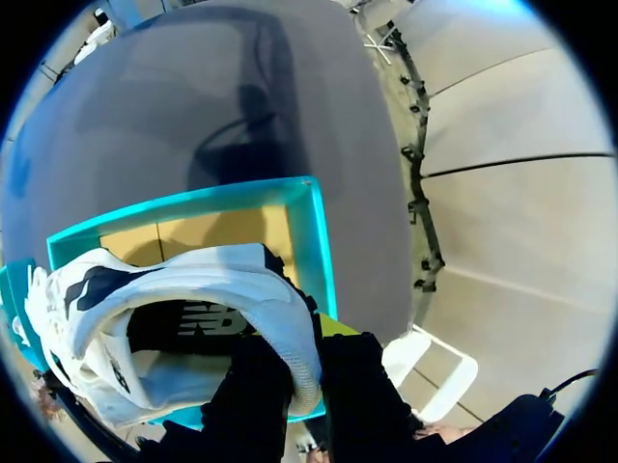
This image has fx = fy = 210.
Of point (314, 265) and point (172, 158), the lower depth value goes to point (314, 265).
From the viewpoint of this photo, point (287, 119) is thirty centimetres away.
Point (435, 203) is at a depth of one hundred twelve centimetres.
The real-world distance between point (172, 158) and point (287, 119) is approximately twenty centimetres.
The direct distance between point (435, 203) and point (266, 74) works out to one hundred twenty-two centimetres.
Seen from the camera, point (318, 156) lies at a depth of thirty-two centimetres.
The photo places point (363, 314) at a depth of thirty-six centimetres.
